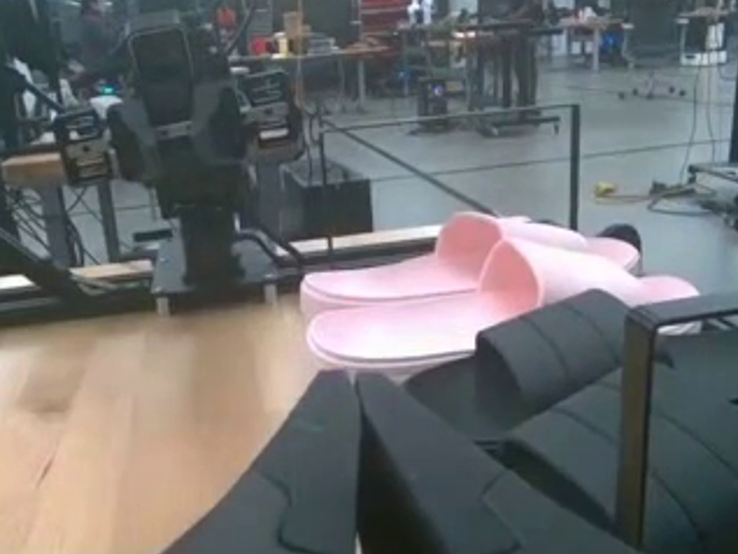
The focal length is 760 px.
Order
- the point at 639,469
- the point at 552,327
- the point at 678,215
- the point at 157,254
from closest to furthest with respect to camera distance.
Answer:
the point at 639,469
the point at 552,327
the point at 157,254
the point at 678,215

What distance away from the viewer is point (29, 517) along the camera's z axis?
0.420 meters

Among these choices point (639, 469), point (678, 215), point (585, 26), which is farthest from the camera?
point (585, 26)

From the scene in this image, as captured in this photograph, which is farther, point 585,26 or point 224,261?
point 585,26

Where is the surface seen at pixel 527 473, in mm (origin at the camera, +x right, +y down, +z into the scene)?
(60, 76, 302)

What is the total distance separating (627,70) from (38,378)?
14.368ft

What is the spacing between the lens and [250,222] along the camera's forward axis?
0.776m

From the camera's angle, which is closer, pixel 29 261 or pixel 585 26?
pixel 29 261

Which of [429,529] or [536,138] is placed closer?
[429,529]

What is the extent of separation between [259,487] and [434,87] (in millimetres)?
4378

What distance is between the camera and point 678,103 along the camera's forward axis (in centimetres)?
437.5

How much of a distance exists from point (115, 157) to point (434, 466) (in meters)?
0.544

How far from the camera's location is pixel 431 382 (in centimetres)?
40.2

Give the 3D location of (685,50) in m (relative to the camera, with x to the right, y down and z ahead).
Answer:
(1.703, -1.232, 4.356)

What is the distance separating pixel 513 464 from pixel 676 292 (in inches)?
8.79

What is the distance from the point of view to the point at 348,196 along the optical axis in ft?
8.653

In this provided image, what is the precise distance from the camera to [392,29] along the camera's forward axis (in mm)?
4154

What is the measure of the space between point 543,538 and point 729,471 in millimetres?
235

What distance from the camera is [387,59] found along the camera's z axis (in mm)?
4180

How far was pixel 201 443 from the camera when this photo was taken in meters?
0.490

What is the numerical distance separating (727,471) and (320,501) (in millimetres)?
240

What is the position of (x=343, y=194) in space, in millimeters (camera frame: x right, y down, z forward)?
(-95, -282, 2623)

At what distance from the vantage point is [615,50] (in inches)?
174.88
